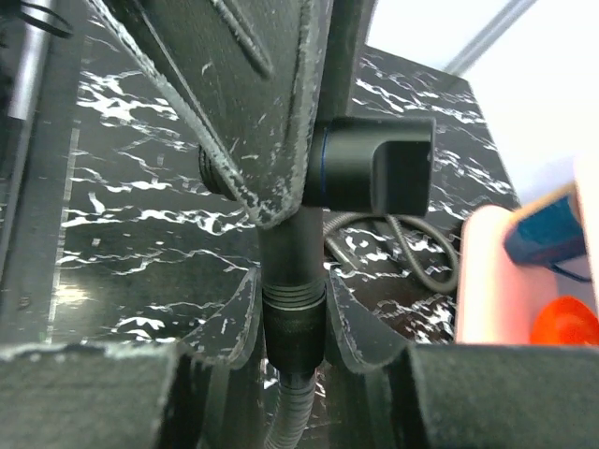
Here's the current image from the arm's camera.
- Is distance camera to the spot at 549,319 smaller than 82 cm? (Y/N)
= Y
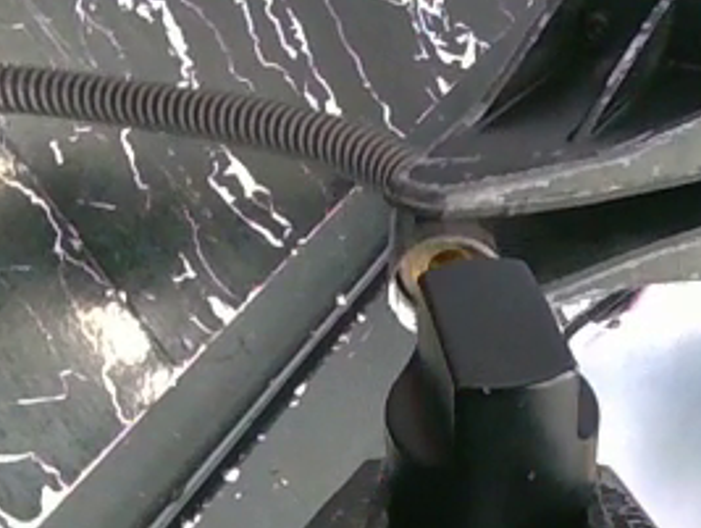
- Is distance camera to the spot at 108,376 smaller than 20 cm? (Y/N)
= N
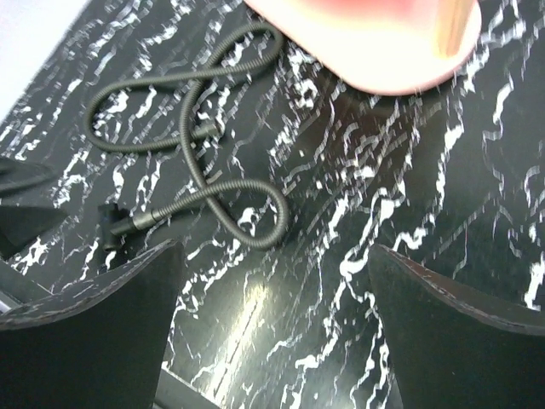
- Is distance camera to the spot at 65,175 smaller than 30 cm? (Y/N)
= N
